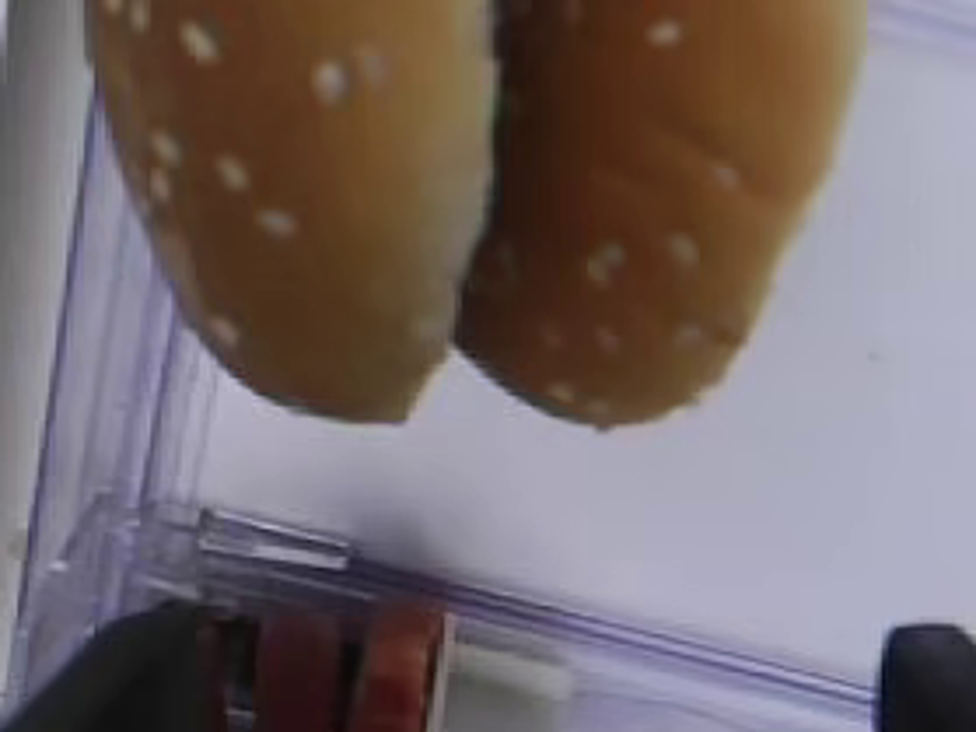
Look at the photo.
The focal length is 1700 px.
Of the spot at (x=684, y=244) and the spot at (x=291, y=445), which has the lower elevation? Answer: the spot at (x=291, y=445)
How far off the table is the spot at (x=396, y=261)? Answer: 0.092 m
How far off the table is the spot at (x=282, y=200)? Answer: 0.091 m
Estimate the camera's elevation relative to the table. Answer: 0.192 m
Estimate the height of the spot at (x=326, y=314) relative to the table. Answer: 0.089 m
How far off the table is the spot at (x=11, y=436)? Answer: 0.000 m
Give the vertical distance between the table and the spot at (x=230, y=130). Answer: 0.090 m
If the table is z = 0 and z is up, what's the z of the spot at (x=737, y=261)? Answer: 0.080 m
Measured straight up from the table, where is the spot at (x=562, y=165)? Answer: 0.076 m
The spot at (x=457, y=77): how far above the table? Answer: 0.092 m
